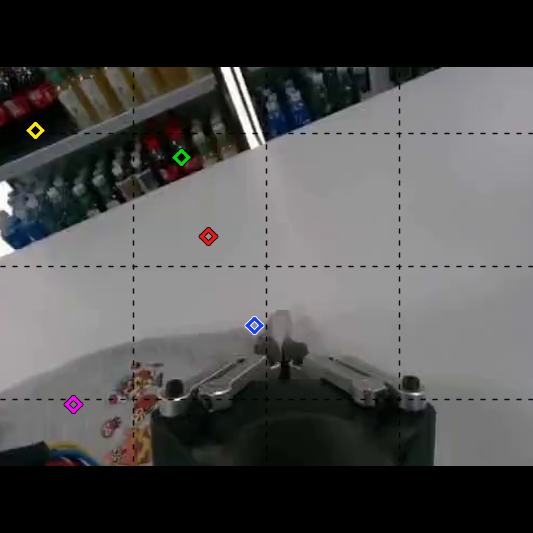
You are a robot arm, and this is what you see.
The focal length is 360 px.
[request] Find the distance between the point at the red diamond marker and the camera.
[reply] 0.347 m
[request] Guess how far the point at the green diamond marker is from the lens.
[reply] 1.177 m
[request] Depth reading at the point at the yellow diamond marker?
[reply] 1.079 m
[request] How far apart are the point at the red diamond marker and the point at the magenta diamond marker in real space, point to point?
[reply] 0.178 m
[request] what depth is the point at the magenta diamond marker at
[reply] 0.253 m
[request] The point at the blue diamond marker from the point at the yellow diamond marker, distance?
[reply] 1.161 m
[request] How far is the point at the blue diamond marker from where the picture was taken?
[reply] 0.251 m
